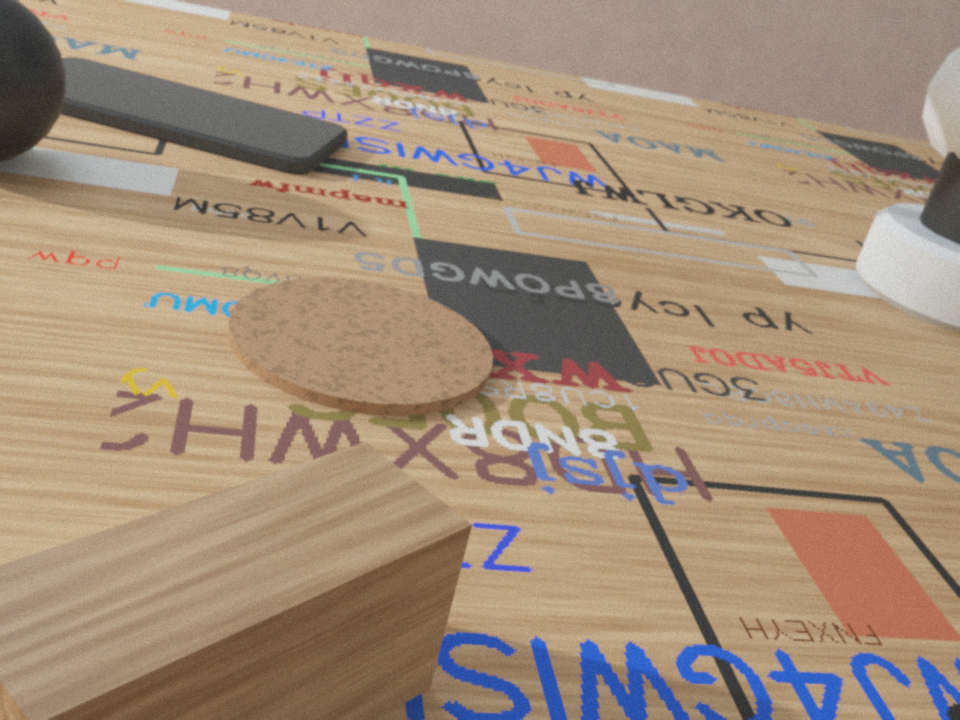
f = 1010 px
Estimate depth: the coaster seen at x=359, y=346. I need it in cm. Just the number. 32.3
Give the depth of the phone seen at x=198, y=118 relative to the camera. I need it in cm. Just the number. 48.5
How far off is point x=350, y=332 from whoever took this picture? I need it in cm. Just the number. 33.1
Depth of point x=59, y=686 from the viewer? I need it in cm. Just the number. 13.7
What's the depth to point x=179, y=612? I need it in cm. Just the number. 15.3
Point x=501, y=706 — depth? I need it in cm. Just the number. 20.7
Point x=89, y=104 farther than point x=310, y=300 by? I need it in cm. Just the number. 12.4
